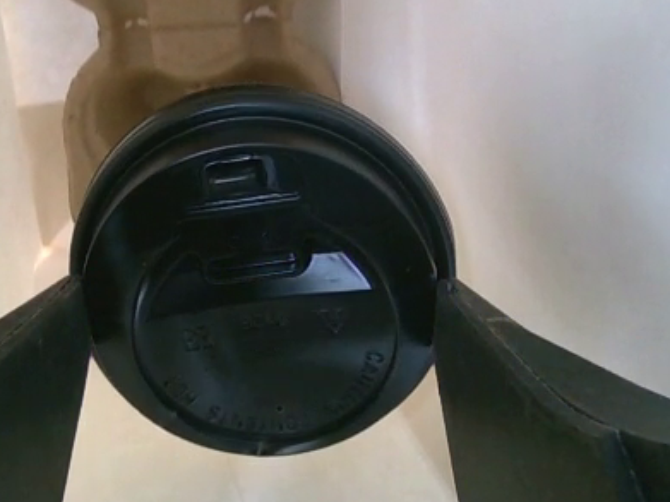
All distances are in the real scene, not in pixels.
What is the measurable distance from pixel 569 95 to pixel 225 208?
15.0 cm

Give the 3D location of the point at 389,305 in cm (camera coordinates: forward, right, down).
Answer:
(14.1, 1.1, 1.1)

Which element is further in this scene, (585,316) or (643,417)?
(585,316)

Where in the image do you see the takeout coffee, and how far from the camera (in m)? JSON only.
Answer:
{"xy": [256, 322], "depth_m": 0.140}

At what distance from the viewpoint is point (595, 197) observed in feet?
0.791

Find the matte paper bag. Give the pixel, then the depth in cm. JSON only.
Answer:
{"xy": [564, 48], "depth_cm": 22.4}

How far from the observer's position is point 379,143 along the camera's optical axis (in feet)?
0.446

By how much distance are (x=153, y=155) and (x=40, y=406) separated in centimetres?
5.0

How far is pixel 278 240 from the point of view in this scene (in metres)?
0.132

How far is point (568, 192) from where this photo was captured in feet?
0.806

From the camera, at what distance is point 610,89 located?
22.3 centimetres

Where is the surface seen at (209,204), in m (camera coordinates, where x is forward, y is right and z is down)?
(0.128, -0.024, -0.009)

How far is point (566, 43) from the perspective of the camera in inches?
8.78

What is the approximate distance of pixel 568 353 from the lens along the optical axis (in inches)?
4.04

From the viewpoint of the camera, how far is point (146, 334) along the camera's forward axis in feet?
0.453

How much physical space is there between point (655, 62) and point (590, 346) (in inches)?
4.36

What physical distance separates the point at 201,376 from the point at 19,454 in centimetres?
4.6

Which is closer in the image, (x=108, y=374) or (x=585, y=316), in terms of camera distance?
(x=108, y=374)

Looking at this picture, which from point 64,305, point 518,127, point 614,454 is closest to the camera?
point 614,454
